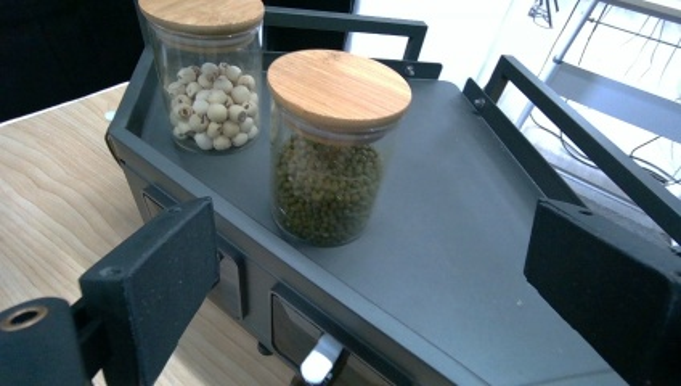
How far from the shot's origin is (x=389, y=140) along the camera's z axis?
159 millimetres

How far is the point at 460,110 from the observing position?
33.0cm

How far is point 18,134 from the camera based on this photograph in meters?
0.388

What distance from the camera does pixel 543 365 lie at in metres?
0.165

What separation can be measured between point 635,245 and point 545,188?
209 millimetres

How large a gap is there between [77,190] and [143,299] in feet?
1.191

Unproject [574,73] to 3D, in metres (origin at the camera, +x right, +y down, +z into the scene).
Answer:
(1.112, -0.572, 1.650)

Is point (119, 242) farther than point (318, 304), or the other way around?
point (119, 242)

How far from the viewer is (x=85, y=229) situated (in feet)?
1.032

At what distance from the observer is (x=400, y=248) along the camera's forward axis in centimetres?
20.1

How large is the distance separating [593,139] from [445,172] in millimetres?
93

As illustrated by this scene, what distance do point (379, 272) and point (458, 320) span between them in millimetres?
46

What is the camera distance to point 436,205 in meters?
0.231

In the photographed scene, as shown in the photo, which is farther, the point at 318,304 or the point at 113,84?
the point at 113,84

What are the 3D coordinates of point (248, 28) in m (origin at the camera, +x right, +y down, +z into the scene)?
(-0.049, -0.089, 0.187)

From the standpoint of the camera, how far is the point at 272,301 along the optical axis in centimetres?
18.7

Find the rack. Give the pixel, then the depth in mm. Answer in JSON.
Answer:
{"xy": [466, 185], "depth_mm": 251}

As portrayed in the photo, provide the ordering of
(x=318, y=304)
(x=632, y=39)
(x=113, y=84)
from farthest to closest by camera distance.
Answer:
(x=632, y=39), (x=113, y=84), (x=318, y=304)
